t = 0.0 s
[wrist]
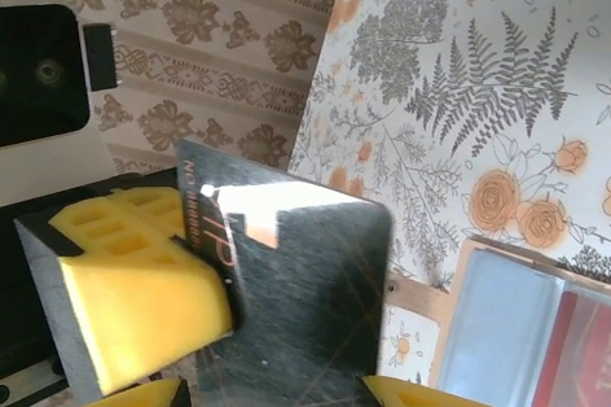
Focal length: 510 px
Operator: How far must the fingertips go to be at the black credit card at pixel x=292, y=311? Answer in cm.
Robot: 1.6
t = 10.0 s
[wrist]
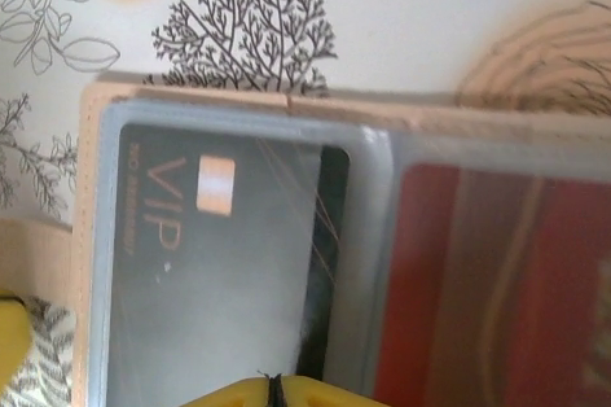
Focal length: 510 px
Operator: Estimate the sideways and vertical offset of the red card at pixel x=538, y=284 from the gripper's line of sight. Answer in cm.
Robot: right by 4.2; up by 2.6
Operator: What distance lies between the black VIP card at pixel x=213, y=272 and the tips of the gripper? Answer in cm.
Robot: 2.8
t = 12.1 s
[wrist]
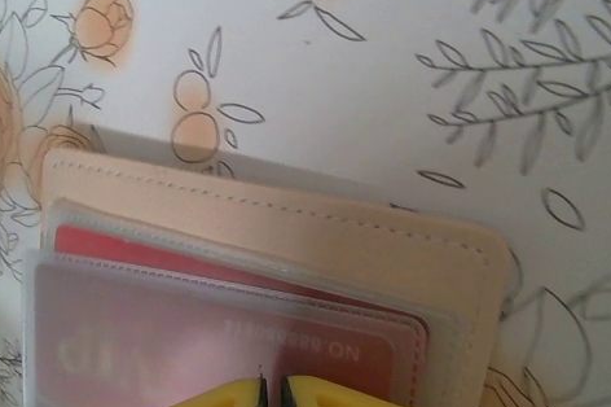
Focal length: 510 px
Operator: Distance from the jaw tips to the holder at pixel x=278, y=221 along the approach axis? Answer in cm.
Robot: 1.7
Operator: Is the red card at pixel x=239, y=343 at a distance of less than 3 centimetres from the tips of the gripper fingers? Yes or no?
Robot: yes
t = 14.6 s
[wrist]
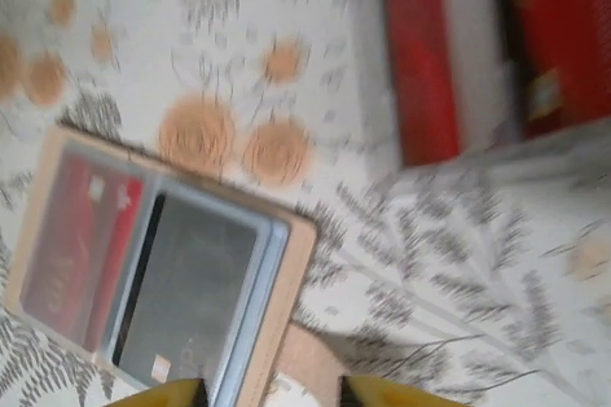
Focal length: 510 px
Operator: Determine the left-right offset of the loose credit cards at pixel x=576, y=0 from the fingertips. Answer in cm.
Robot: right by 7.2
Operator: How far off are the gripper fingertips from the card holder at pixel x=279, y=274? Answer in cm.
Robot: 11.6
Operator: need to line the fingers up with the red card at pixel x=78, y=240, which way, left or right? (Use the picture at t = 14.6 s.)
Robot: left
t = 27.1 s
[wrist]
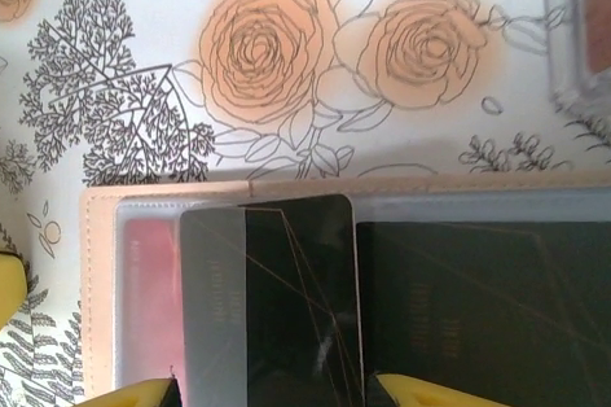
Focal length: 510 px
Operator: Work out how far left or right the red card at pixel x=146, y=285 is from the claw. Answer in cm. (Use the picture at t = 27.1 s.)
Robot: left by 3.5
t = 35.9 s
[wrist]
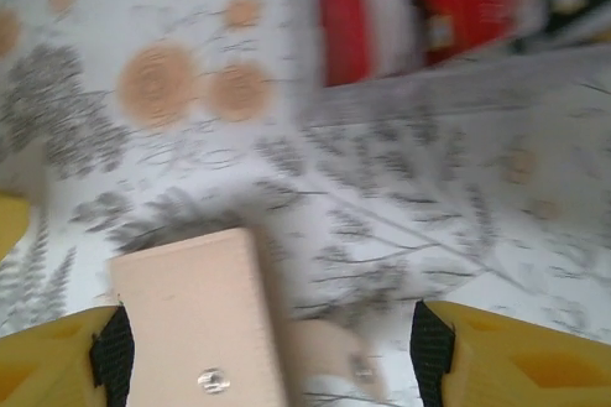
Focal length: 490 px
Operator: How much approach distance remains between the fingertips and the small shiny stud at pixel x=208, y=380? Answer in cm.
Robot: 5.9
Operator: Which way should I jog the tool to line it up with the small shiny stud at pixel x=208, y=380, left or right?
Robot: left
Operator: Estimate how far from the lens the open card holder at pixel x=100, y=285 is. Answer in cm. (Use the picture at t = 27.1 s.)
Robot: 15.7
